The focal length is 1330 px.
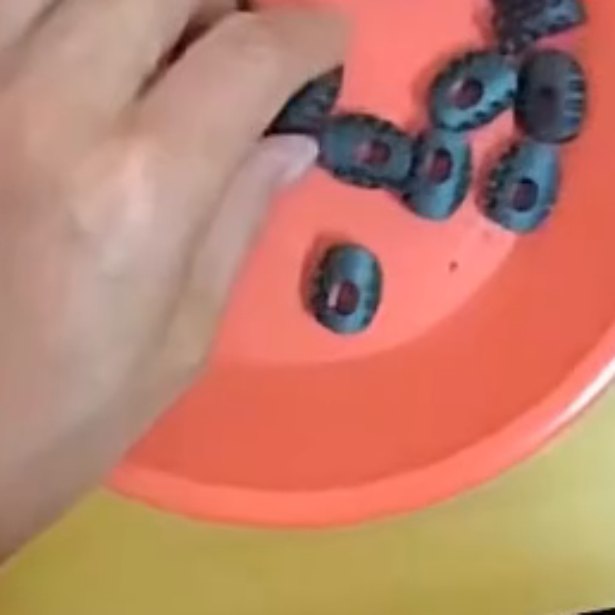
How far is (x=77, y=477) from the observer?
26.9 centimetres

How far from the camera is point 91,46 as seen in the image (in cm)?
27.0

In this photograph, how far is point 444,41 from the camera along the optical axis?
329mm

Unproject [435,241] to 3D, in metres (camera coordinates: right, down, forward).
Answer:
(0.032, -0.017, 0.337)

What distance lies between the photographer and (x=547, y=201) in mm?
325

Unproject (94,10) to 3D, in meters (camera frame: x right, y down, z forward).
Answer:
(-0.042, -0.059, 0.275)

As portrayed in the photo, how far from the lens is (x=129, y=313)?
26.3 cm

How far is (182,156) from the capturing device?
0.847ft

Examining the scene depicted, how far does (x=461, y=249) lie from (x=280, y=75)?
0.254ft

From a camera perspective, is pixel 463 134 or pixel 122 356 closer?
pixel 122 356

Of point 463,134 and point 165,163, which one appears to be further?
point 463,134

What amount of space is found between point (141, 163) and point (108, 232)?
0.01 meters

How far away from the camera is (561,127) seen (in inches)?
12.62

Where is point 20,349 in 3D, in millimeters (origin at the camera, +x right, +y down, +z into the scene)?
(-54, 8, 257)

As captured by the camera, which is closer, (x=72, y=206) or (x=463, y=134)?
(x=72, y=206)

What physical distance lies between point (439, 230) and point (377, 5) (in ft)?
0.19

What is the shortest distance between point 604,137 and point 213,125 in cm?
10.5

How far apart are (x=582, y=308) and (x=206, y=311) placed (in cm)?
9.1

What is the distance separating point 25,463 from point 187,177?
0.06 m

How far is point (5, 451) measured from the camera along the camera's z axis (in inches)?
10.21

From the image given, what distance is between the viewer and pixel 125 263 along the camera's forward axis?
25.8 cm
